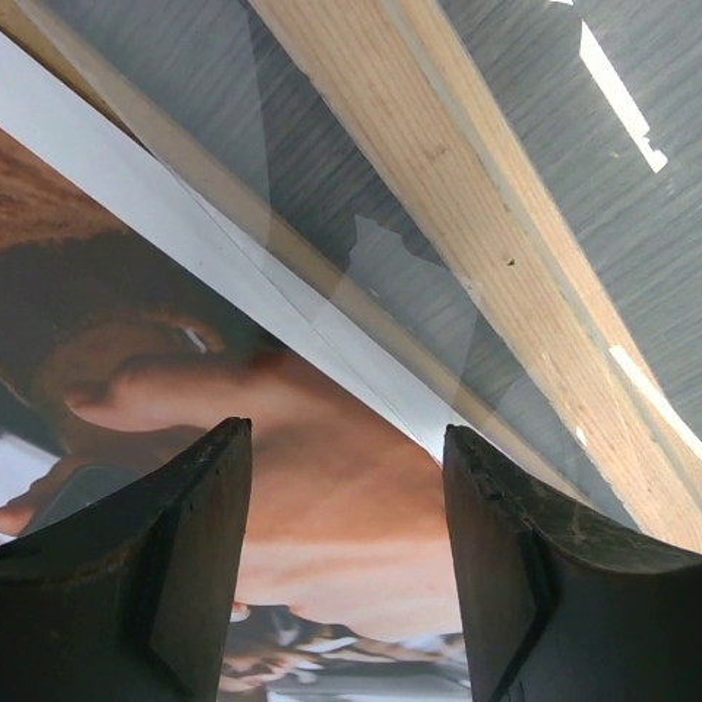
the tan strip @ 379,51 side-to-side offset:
6 mm to the right
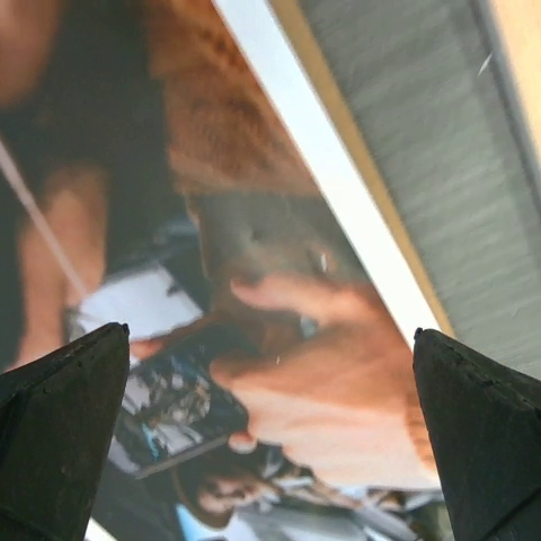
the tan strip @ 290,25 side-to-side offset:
7 mm to the right
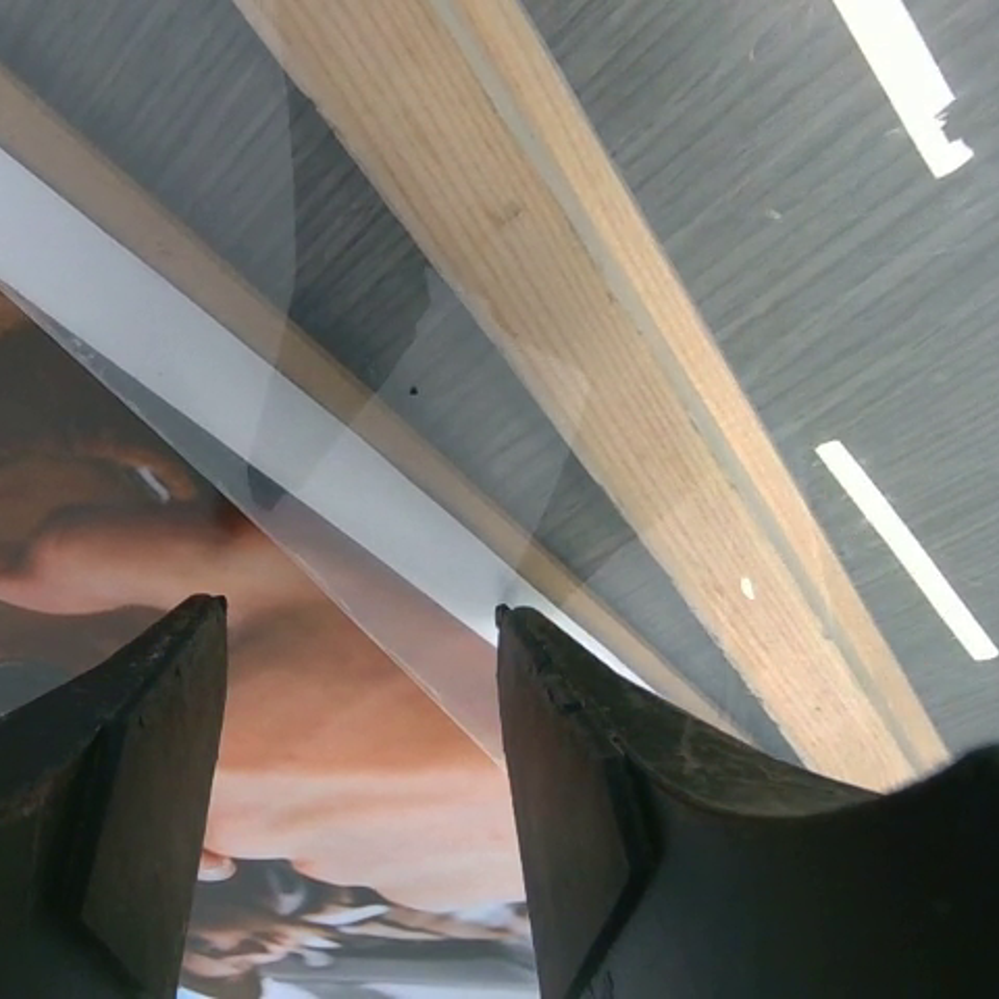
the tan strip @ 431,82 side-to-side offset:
9 mm to the right
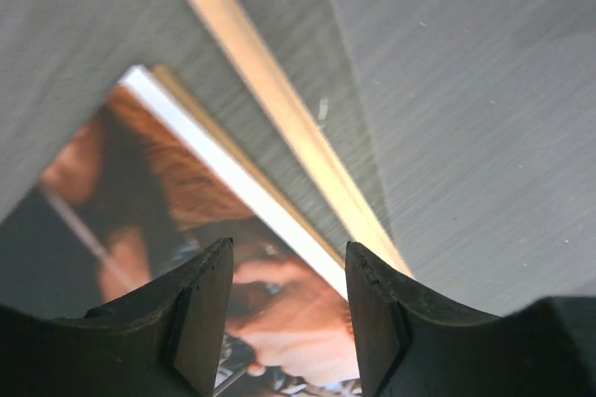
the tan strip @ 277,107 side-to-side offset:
8 mm to the left
